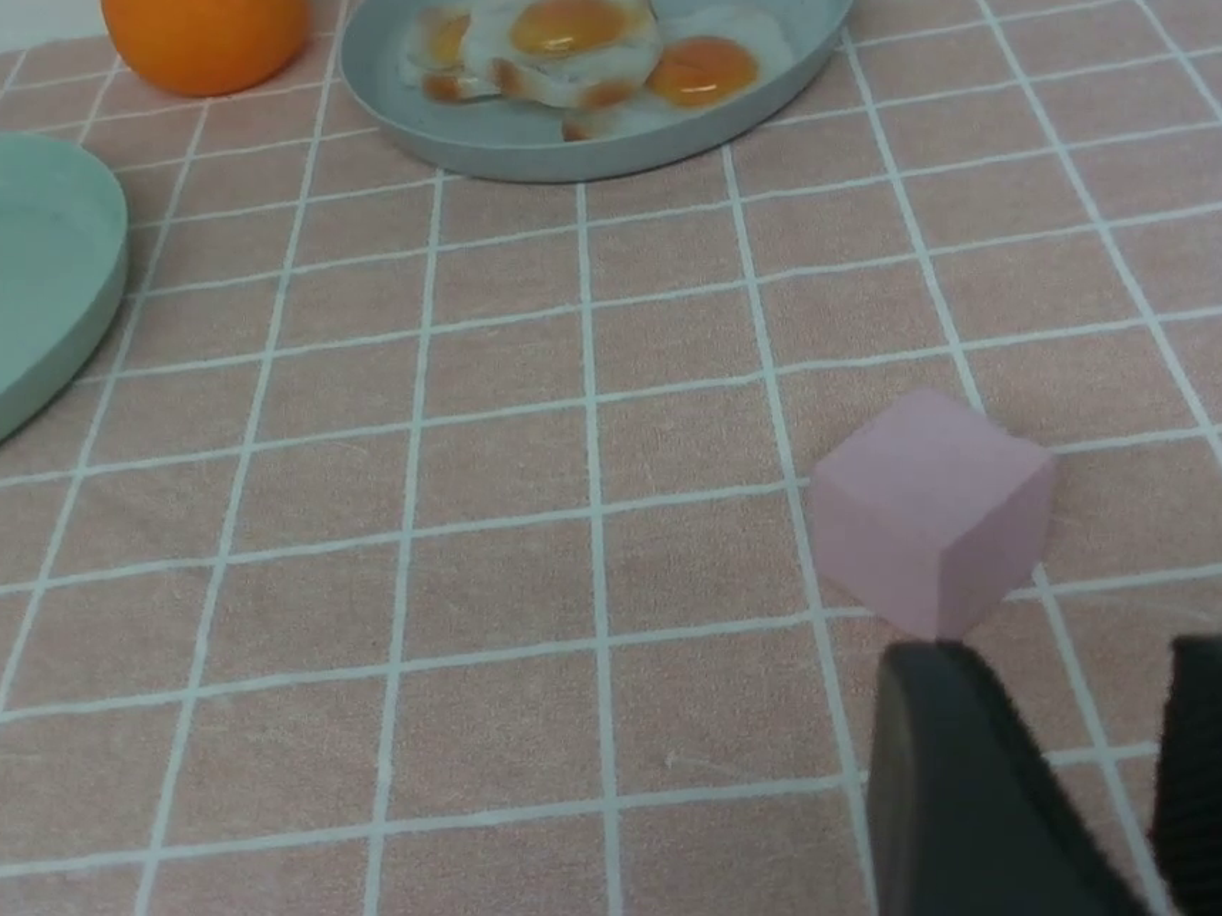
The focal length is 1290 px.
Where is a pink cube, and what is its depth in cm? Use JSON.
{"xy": [933, 509], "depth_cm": 25.4}
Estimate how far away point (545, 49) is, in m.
0.45
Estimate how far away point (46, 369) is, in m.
0.38
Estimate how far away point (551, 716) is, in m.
0.28
